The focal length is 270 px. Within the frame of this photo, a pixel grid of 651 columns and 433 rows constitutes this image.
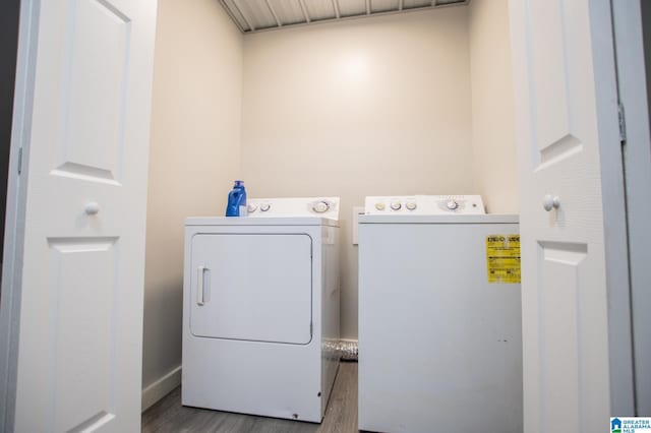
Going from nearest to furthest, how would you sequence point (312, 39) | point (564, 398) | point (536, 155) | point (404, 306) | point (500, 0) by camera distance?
point (564, 398) < point (536, 155) < point (404, 306) < point (500, 0) < point (312, 39)

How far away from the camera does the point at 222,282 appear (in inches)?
53.3

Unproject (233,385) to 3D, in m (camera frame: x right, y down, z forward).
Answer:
(-0.45, 0.83, 1.33)

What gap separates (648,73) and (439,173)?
150 centimetres

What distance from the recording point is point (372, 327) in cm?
121

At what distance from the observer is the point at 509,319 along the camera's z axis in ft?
3.64

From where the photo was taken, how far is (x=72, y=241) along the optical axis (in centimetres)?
76

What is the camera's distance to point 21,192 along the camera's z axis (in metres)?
0.65

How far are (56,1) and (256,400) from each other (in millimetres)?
1603

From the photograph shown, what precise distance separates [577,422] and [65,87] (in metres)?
1.48

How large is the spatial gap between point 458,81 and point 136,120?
211 centimetres

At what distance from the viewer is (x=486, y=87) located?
1.72m

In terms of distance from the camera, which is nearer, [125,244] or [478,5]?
[125,244]

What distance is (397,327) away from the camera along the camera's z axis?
1188mm

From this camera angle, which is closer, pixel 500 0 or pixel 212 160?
pixel 500 0

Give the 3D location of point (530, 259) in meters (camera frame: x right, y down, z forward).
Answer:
(0.59, 0.12, 0.78)

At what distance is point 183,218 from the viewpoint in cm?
169

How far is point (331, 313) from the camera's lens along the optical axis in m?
1.58

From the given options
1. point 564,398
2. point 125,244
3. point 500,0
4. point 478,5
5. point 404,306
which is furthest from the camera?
point 478,5

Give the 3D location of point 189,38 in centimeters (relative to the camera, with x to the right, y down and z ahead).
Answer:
(-88, -115, 176)

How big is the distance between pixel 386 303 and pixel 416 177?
1.19 metres

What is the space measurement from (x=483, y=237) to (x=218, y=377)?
140 centimetres

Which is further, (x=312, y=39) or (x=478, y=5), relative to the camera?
(x=312, y=39)
